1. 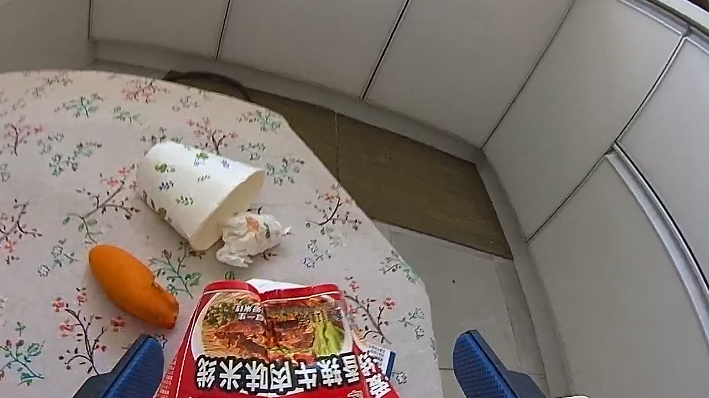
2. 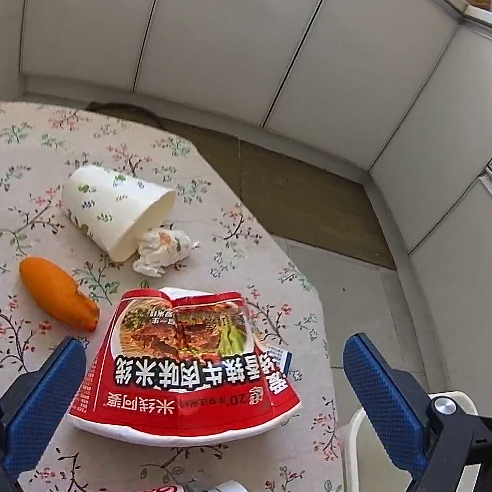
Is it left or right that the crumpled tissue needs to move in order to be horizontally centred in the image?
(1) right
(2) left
1
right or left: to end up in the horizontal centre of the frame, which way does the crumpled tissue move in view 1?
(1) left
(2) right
2
